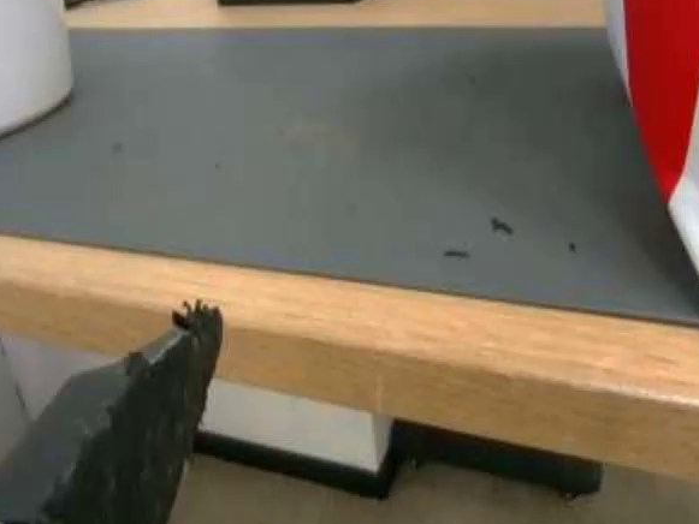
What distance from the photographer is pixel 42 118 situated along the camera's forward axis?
517 mm

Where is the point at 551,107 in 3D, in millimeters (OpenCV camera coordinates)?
(135, -77, 383)

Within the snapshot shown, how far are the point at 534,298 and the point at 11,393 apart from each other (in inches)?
57.12

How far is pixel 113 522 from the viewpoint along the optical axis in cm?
9.0

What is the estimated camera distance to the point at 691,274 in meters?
0.212

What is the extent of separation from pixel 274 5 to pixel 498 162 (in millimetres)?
566

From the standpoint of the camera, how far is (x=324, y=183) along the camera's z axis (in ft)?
1.080

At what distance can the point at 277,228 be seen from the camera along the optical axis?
0.967 ft

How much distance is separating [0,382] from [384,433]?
0.858 metres

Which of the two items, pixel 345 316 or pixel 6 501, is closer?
pixel 6 501

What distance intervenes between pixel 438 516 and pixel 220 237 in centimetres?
110.7

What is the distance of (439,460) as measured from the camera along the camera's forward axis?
1.383 m

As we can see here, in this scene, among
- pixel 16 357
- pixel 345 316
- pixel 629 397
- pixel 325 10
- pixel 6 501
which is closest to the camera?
pixel 6 501

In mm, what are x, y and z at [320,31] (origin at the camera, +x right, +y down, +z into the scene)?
(-27, -180, 640)

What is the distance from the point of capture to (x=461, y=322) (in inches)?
8.40

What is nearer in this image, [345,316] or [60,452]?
[60,452]

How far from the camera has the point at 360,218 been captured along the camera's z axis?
0.956ft

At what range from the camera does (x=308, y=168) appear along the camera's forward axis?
1.141ft

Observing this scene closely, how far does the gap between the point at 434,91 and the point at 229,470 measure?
1.203 meters

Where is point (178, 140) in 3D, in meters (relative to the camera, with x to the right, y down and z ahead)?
(-0.113, -0.061, 0.421)

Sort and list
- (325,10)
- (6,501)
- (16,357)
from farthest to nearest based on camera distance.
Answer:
(16,357), (325,10), (6,501)

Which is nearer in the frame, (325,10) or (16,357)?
(325,10)

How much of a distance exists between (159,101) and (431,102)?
0.226m
